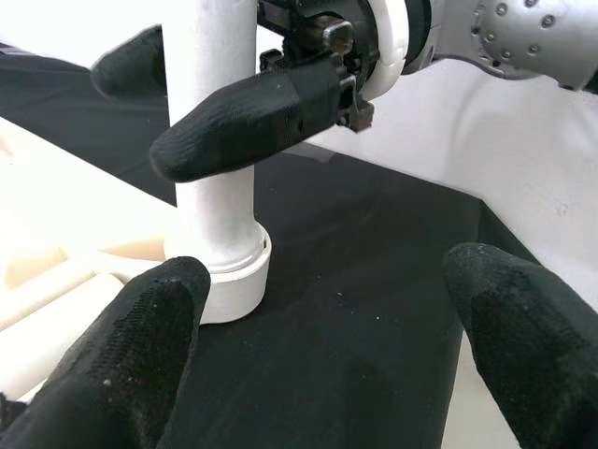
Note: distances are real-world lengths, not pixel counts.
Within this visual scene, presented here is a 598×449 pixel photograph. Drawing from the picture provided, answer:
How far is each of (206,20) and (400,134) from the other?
0.303 metres

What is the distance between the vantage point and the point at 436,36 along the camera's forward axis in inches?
6.68

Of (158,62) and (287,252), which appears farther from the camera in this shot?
(287,252)

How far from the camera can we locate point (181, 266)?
9.2 cm

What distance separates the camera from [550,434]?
0.205 feet

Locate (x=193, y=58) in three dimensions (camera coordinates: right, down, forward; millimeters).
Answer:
(-43, -65, 150)

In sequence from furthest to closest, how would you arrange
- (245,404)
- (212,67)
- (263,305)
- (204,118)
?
1. (263,305)
2. (245,404)
3. (212,67)
4. (204,118)

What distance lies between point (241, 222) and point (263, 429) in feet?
0.393

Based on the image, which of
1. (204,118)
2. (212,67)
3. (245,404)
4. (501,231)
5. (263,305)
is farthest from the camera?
(501,231)

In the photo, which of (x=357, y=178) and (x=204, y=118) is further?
(x=357, y=178)

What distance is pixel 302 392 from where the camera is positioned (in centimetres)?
23.7

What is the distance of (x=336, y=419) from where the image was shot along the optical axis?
225 mm

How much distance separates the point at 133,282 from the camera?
0.082 metres

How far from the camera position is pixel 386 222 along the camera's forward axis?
0.393 metres

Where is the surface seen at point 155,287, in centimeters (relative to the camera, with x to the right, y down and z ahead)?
(-3.0, 1.3, 7.9)

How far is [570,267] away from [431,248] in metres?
0.149

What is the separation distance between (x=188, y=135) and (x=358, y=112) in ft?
0.211

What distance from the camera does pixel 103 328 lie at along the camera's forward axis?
0.067m

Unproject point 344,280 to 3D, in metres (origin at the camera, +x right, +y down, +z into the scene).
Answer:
(0.035, 0.047, 0.316)

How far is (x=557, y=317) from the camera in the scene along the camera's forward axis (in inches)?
2.57

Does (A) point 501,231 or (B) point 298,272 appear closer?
(B) point 298,272

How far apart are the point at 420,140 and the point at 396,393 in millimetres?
261

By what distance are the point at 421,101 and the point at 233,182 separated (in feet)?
0.850
